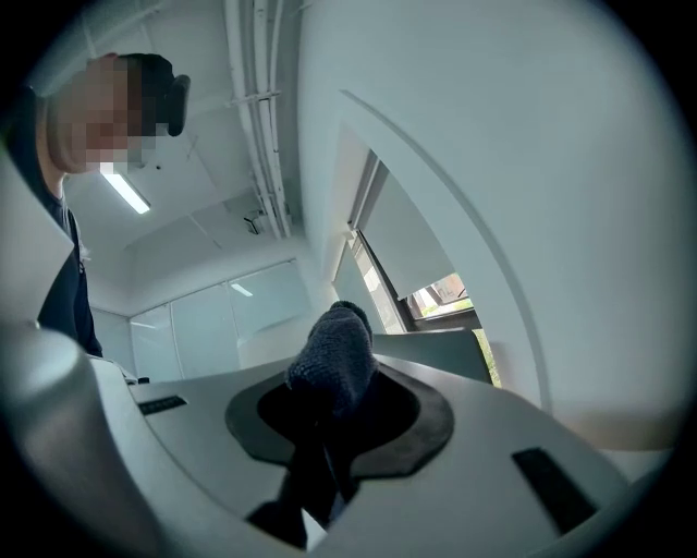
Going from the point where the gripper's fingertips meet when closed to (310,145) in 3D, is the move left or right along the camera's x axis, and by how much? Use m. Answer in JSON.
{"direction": "left", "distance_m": 0.258}

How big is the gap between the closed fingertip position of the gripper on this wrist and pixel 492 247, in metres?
0.337

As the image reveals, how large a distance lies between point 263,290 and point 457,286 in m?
2.702

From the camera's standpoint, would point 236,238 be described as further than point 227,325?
Yes

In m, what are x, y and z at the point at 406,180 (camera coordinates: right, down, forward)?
(0.157, -0.250, 0.388)

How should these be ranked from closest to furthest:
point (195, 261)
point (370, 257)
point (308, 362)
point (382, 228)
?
point (308, 362), point (382, 228), point (370, 257), point (195, 261)

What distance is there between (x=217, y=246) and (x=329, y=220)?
2798 millimetres

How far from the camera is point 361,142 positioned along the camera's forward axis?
2.089ft

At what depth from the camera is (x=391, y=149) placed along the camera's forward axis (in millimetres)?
393

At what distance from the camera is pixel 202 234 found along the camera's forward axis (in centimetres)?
263.7

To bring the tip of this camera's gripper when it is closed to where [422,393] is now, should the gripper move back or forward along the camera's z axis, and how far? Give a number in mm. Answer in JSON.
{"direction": "back", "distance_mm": 48}

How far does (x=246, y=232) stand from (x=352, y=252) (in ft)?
8.314

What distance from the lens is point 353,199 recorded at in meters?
1.025

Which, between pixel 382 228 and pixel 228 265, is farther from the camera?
pixel 228 265

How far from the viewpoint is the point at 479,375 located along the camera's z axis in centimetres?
23.5

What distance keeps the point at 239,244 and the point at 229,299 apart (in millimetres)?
1039

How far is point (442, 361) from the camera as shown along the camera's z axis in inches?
13.28

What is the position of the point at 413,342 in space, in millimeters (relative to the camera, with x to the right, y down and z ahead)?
(191, 199, 439)

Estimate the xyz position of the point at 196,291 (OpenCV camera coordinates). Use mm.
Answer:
(-2685, 306, 2310)

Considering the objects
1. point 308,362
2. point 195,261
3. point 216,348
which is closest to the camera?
point 308,362

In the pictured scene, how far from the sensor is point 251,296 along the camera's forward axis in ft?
8.218

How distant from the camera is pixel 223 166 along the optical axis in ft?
6.439

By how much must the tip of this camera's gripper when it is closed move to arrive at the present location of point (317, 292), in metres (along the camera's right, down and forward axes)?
(-0.506, 0.259, 2.660)

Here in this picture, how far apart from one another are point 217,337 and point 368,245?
275.0 cm

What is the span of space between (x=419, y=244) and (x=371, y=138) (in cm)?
48.4

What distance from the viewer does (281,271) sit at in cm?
275.8

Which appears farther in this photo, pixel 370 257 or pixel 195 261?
pixel 195 261
